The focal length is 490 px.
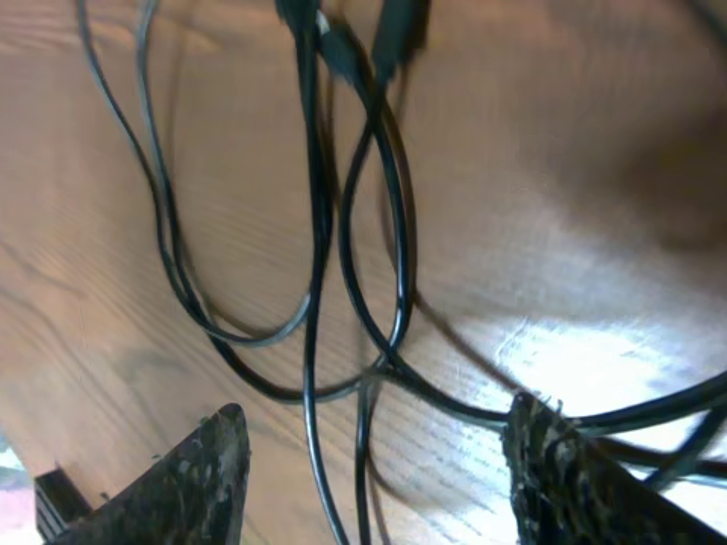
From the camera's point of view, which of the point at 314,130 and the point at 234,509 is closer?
the point at 234,509

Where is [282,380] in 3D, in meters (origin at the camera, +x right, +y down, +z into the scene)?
(-0.039, 0.052, 0.237)

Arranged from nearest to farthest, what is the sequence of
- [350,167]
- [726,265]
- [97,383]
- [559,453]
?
[559,453] → [726,265] → [350,167] → [97,383]

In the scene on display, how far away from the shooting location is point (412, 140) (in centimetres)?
17.3

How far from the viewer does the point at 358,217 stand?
194 mm

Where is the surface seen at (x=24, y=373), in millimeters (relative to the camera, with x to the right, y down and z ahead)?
(-357, 106, 516)

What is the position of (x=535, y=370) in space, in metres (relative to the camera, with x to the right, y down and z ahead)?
(0.054, 0.031, 0.154)

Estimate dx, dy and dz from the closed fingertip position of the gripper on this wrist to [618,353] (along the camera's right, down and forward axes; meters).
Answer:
(0.072, -0.012, 0.043)

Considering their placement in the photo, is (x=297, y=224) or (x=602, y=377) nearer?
(x=602, y=377)

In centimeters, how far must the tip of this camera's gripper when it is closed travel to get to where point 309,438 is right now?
13.0

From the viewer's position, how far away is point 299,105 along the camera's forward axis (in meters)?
0.21

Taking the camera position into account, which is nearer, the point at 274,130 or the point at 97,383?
the point at 274,130

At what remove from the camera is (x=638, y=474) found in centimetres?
13.8

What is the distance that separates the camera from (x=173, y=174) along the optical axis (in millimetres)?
278

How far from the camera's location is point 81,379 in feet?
1.35

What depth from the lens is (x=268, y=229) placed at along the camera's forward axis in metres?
0.23

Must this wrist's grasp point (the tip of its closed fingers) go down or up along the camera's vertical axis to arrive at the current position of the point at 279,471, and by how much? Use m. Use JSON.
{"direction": "down", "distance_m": 0.066}

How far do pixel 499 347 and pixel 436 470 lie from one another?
0.186ft

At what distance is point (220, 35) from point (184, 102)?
45 mm

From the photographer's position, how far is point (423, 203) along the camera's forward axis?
173 mm

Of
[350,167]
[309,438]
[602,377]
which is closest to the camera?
[602,377]

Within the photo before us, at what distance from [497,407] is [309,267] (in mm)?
97

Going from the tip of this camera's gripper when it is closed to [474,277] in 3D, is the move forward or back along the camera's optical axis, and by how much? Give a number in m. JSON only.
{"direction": "forward", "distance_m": 0.069}

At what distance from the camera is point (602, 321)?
13.9 centimetres

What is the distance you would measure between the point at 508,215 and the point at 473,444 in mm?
80

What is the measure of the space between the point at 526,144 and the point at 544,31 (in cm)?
3.2

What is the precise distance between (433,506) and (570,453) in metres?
0.13
